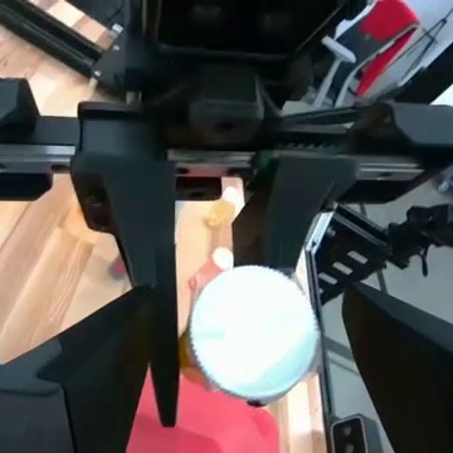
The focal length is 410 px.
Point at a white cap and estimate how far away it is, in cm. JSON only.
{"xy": [253, 332], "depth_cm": 8.1}
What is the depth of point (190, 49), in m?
0.12
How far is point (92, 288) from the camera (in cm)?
40.8
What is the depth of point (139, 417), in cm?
35.5
